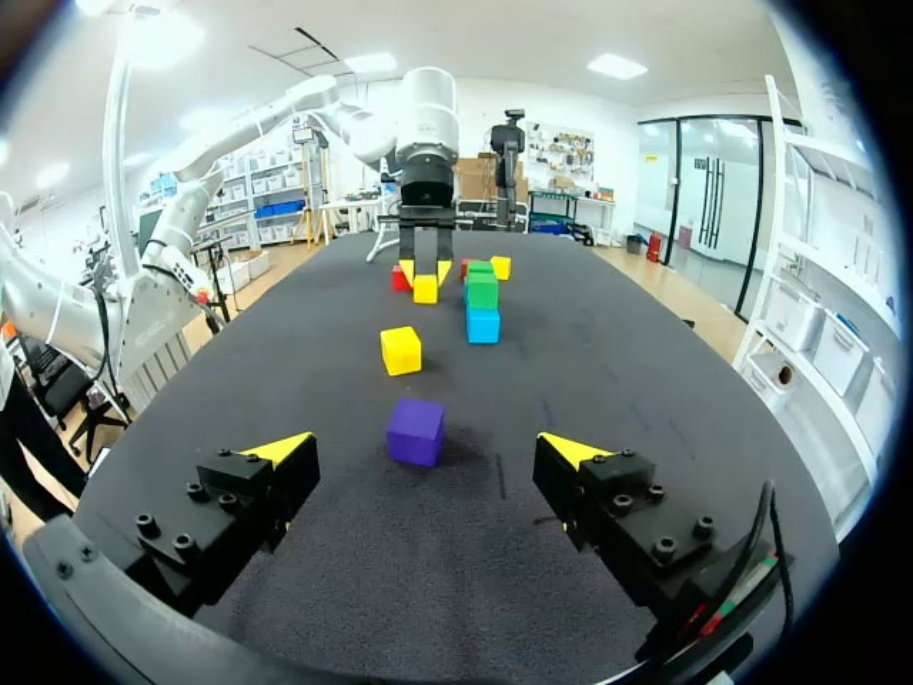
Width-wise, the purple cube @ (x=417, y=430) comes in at 3.3 centimetres.
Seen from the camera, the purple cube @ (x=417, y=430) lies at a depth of 16.9 centimetres.
